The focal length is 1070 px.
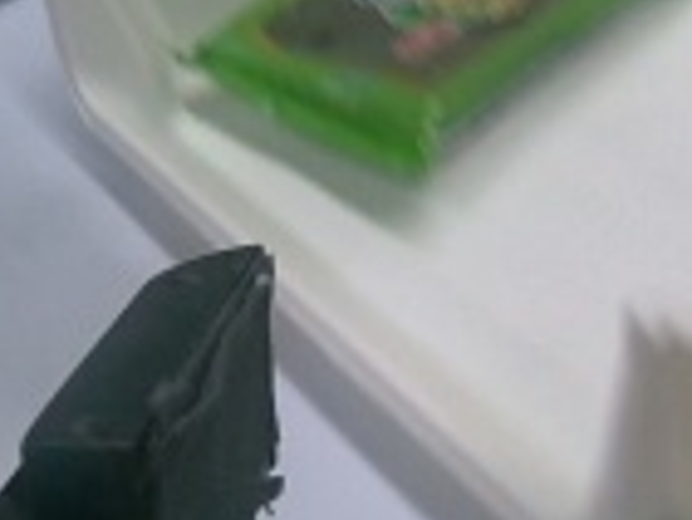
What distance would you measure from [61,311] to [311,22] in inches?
4.57

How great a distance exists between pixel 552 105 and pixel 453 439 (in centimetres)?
13.4

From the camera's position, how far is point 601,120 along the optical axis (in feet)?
0.988

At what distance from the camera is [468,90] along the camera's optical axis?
0.296 metres

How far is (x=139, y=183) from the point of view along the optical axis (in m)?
0.336

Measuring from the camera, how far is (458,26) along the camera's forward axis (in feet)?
1.038

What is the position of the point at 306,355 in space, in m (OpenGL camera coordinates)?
(-0.009, -0.024, -0.270)

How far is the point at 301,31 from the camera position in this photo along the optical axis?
33.7cm

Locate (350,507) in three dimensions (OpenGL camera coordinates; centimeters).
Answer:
(0.2, -5.5, -23.7)

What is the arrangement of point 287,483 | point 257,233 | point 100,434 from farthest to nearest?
point 257,233
point 287,483
point 100,434

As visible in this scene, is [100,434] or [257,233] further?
[257,233]

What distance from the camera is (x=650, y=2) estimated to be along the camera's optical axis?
33.2 centimetres

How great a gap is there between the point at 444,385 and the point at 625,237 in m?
0.063

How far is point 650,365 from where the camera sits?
0.149m

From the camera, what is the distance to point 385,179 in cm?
30.7

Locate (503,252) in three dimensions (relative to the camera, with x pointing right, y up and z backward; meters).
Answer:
(0.041, 0.002, -0.275)

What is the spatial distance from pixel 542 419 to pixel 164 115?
0.564 ft

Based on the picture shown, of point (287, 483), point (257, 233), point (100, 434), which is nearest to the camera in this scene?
point (100, 434)

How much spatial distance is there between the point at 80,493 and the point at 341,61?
26.0cm

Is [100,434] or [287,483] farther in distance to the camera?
[287,483]

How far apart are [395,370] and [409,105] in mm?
96

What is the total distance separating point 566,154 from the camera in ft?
0.969
